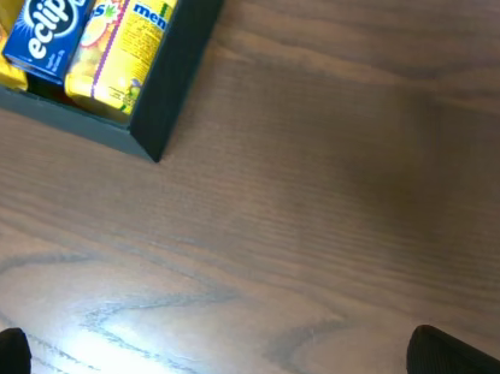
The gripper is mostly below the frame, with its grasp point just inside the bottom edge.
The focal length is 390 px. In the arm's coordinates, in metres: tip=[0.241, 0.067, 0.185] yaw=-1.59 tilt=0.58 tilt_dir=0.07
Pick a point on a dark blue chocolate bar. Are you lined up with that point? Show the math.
Dark blue chocolate bar: pixel (43, 40)
Going straight down, the gripper lands at: (230, 302)
Gap right in the image ≈ -0.107 m
Gap up in the image ≈ 0.157 m
Image right, in the arm's axes = (cos(yaw), sin(yaw)) = (cos(-1.59), sin(-1.59)) = (-0.019, -1.000)
Image up, in the arm's axes = (-sin(yaw), cos(yaw)) = (1.000, -0.019)
Move = gap right × image right + gap up × image up = -0.107 × (-0.019, -1.000) + 0.157 × (1.000, -0.019) = (0.159, 0.104) m
Target = tip + move = (0.241, 0.067) + (0.159, 0.104) = (0.400, 0.171) m
Distance to move = √(0.159² + 0.104²) = 0.190 m
Lined up (within 0.02 m)? 0.190 ≥ 0.02, so no
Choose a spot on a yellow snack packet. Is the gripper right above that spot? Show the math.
Yellow snack packet: pixel (127, 25)
Going straight down, the gripper lands at: (230, 302)
Gap right in the image ≈ -0.058 m
Gap up in the image ≈ 0.166 m
Image right, in the arm's axes = (cos(yaw), sin(yaw)) = (cos(-1.59), sin(-1.59)) = (-0.019, -1.000)
Image up, in the arm's axes = (-sin(yaw), cos(yaw)) = (1.000, -0.019)
Move = gap right × image right + gap up × image up = -0.058 × (-0.019, -1.000) + 0.166 × (1.000, -0.019) = (0.167, 0.055) m
Target = tip + move = (0.241, 0.067) + (0.167, 0.055) = (0.408, 0.122) m
Distance to move = √(0.167² + 0.055²) = 0.176 m
Lined up (within 0.02 m)? 0.176 ≥ 0.02, so no
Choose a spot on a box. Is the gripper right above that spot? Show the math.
Box: pixel (137, 137)
Going straight down, the gripper lands at: (230, 302)
Gap right in the image ≈ -0.054 m
Gap up in the image ≈ 0.103 m
Image right, in the arm's axes = (cos(yaw), sin(yaw)) = (cos(-1.59), sin(-1.59)) = (-0.019, -1.000)
Image up, in the arm's axes = (-sin(yaw), cos(yaw)) = (1.000, -0.019)
Move = gap right × image right + gap up × image up = -0.054 × (-0.019, -1.000) + 0.103 × (1.000, -0.019) = (0.104, 0.052) m
Target = tip + move = (0.241, 0.067) + (0.104, 0.052) = (0.345, 0.119) m
Distance to move = √(0.104² + 0.052²) = 0.116 m
Lined up (within 0.02 m)? 0.116 ≥ 0.02, so no
